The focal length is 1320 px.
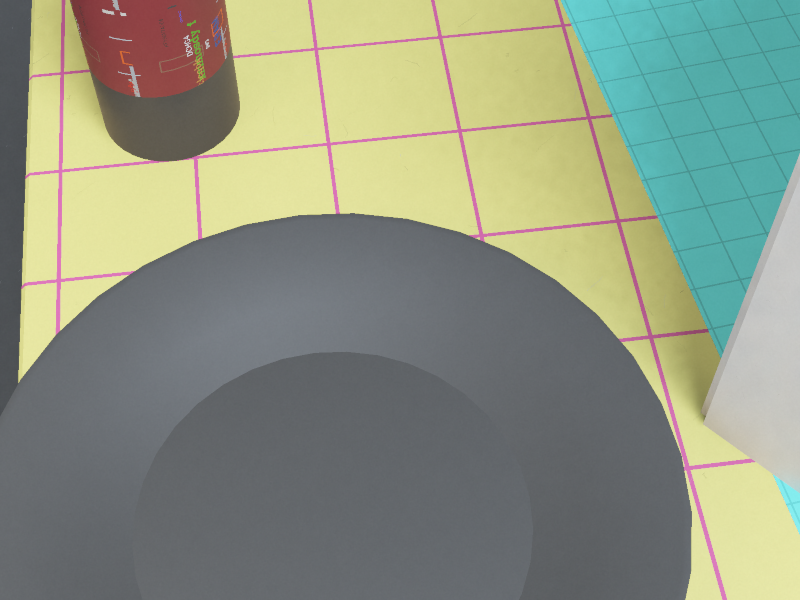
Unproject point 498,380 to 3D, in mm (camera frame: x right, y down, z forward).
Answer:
(37, 30, 494)

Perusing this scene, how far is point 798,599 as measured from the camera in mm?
454

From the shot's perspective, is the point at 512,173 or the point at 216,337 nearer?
the point at 216,337

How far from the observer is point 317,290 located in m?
0.511

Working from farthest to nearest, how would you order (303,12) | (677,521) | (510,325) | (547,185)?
(303,12) > (547,185) > (510,325) > (677,521)

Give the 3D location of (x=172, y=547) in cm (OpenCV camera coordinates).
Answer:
(-8.0, 8.7, 46.0)

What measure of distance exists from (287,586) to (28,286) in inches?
6.66

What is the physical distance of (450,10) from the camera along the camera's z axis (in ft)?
2.017

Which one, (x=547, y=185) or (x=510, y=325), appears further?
(x=547, y=185)

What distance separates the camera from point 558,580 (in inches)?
17.70

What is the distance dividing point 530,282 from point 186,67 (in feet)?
0.528

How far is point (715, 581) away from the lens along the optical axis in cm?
45.7

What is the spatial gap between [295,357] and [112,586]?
0.361 feet

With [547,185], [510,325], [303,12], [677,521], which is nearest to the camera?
[677,521]

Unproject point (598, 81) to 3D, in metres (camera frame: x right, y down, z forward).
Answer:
(0.089, -0.098, 0.589)

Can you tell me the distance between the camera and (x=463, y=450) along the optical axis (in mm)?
481

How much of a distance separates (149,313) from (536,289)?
14.7 centimetres

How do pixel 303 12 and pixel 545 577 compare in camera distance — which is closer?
pixel 545 577

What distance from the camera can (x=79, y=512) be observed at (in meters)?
0.461

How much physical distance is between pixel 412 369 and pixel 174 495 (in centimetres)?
10.0

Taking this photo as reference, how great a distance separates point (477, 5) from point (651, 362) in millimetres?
205

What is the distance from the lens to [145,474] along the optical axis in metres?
0.476

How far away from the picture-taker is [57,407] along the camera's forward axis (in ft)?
1.561
